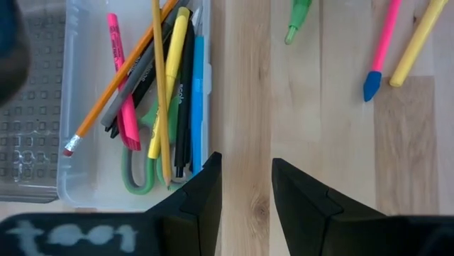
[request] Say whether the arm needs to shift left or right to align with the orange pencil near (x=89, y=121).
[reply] Left.
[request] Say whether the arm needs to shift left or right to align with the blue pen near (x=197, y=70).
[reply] Left.
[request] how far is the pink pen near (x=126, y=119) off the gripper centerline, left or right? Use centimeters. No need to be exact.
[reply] Left by 10 cm.
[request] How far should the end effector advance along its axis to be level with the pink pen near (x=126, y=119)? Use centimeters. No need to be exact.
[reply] ~10 cm.
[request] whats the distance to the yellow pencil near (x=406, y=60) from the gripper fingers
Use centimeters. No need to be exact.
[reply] ~18 cm.
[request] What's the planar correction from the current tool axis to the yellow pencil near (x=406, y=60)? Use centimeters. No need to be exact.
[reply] Right by 14 cm; up by 5 cm.
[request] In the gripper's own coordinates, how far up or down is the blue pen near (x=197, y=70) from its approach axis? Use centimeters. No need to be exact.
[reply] Up by 4 cm.
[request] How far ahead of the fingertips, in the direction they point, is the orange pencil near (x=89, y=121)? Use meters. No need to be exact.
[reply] ~0.09 m.
